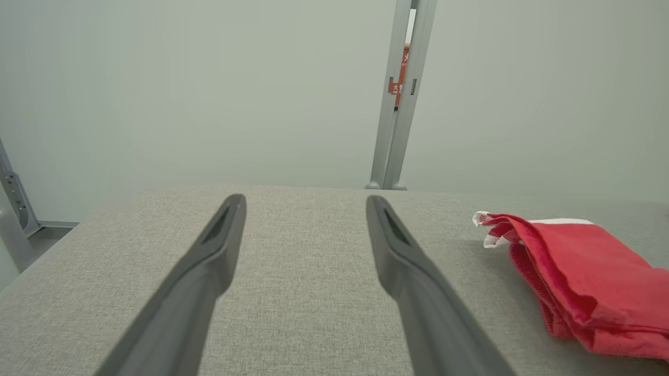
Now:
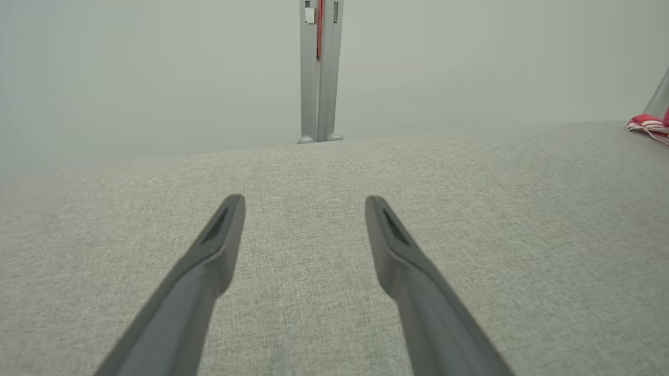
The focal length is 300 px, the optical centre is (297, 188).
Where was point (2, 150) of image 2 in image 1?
[137, 162]
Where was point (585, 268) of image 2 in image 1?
hidden
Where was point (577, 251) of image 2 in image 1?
hidden
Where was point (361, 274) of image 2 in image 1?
hidden
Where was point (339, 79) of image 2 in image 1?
[409, 139]
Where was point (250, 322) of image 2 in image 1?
[356, 296]
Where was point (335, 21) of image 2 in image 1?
[411, 93]
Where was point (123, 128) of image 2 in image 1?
[229, 158]
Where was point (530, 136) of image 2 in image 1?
[575, 208]
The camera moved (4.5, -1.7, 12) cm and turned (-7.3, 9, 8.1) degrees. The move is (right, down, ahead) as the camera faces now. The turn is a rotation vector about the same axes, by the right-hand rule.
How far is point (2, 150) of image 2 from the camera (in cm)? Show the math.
In image 1: (137, 162)
Lens distortion: too large to triangulate
Depth ~ 57.3 cm
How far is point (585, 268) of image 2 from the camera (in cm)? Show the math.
In image 1: hidden, so can't triangulate
Depth ~ 18.6 cm
